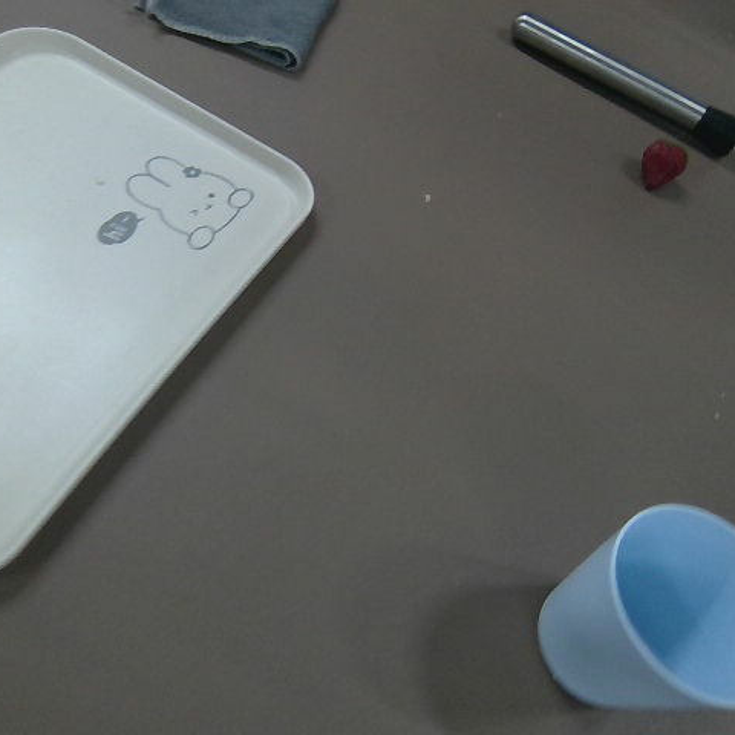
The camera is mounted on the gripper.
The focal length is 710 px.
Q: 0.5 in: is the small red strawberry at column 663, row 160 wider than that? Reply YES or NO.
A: YES
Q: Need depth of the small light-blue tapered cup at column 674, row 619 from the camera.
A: approx. 318 mm
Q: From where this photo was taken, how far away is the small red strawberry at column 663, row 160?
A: approx. 523 mm
